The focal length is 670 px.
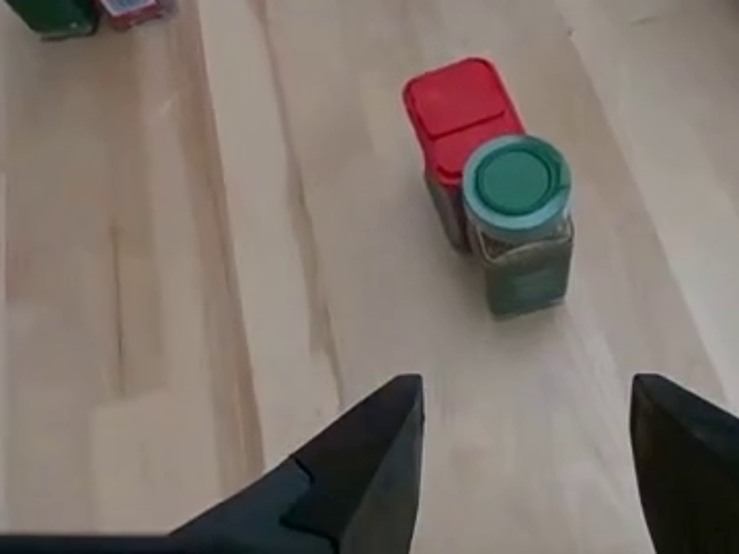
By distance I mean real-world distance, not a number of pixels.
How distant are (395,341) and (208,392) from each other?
105mm

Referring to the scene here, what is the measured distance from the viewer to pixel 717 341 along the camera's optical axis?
32.3 centimetres

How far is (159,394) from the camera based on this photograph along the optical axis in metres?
0.381

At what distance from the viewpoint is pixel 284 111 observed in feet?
1.436

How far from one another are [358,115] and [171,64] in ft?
0.463

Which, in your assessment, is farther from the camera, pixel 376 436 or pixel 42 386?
pixel 42 386

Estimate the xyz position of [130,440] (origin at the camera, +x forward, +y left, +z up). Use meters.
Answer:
(0.374, 0.126, -0.088)

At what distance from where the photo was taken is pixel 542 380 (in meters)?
0.337

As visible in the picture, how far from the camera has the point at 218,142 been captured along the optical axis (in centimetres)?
43.9

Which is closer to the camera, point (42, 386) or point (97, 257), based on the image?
point (42, 386)

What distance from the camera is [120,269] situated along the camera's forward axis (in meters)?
0.418

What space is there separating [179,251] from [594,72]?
27.6 centimetres

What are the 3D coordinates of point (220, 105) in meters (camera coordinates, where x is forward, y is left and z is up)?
(0.450, 0.095, 0.111)

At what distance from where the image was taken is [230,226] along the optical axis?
0.413 metres

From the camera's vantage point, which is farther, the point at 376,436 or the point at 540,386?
the point at 540,386

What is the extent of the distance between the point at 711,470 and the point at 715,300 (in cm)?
29.9

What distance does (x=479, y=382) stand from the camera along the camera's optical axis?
34.4 cm
